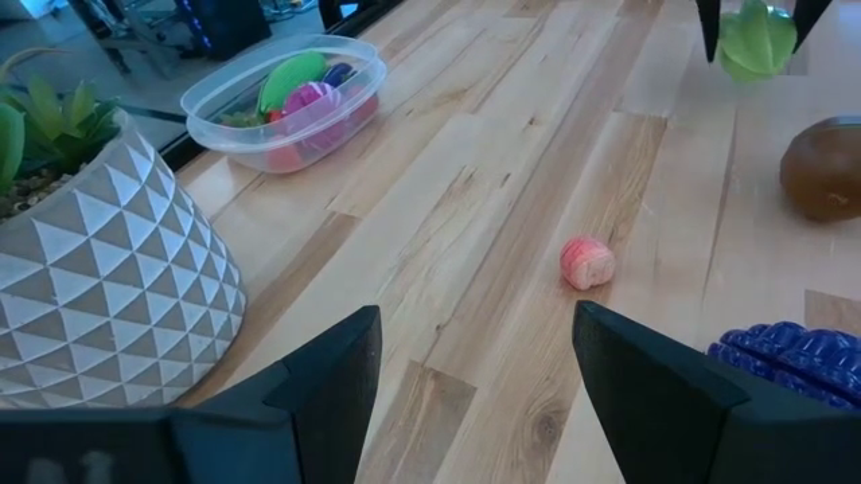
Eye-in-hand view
Question: gripper to the brown fruit at [822, 170]: go left or go right?
Answer: Right

Question: What forward distance along the gripper's pointing direction separates the fingertips from the brown fruit at [822, 170]?
Answer: 13.0cm

